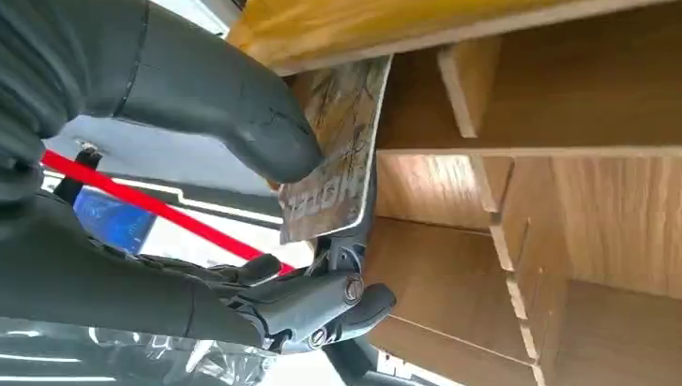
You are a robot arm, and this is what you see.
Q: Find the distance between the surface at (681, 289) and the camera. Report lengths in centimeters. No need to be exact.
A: 18 centimeters
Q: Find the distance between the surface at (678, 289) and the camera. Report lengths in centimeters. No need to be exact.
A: 18 centimeters
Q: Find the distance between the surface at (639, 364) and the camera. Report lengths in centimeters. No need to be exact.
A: 18 centimeters
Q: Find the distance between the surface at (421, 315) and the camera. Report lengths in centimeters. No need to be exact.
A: 23 centimeters
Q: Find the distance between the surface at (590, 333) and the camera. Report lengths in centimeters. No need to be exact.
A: 20 centimeters
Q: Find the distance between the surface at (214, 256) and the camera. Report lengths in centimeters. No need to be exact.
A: 428 centimeters
